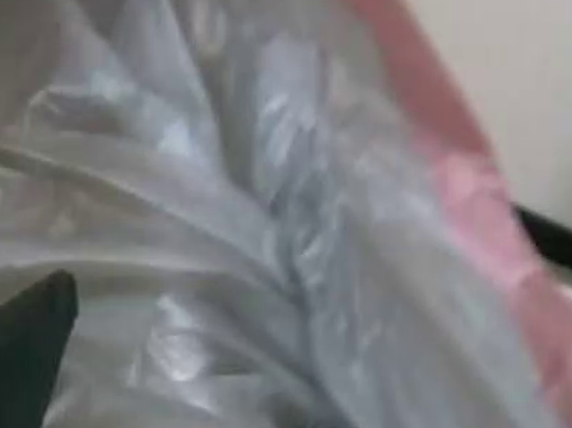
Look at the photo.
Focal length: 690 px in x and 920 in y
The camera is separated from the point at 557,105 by 95 cm.
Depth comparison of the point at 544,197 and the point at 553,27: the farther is the point at 544,197.
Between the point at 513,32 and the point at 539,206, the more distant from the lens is the point at 539,206.
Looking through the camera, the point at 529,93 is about 93 cm away.
